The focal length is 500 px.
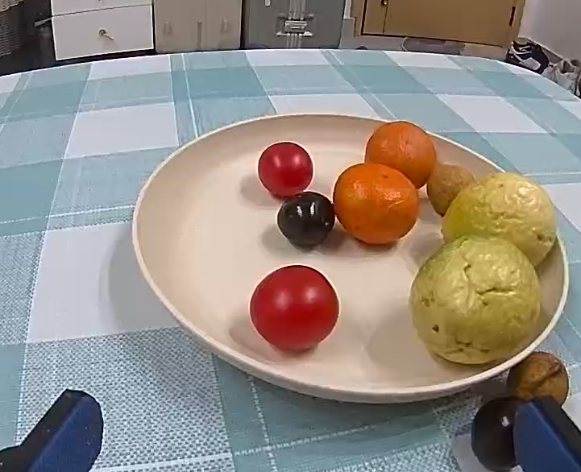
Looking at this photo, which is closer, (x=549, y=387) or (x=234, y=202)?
(x=549, y=387)

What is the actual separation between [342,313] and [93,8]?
1767mm

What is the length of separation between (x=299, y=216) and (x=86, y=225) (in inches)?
5.08

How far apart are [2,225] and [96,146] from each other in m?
0.106

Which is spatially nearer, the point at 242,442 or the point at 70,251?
the point at 242,442

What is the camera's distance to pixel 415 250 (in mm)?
274

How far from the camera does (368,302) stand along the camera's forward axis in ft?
0.791

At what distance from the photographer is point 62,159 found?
338 millimetres

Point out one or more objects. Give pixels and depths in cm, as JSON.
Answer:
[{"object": "cream plate", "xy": [192, 247], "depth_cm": 26.2}, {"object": "dark plum", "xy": [495, 432], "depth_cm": 16.8}, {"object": "brown fruit", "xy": [537, 378], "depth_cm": 17.8}]

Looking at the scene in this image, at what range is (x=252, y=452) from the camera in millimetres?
178

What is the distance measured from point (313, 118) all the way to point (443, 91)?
222 millimetres

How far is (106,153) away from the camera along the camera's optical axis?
347mm

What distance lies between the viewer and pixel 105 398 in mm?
190

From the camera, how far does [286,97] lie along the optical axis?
44.0cm

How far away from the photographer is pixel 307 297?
199 millimetres

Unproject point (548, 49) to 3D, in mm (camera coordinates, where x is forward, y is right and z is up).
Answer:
(2300, 1391, 1030)

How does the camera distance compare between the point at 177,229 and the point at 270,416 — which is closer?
the point at 270,416

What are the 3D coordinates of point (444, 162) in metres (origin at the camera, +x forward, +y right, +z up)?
(0.323, 0.104, 0.051)
